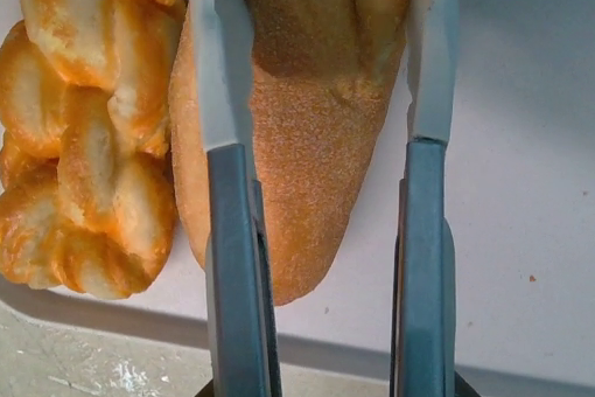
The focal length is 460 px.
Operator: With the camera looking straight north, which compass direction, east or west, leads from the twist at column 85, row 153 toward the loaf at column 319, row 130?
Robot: East
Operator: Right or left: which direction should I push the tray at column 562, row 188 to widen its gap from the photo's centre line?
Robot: Right
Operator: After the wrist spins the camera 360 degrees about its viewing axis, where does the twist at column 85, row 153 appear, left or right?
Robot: Left
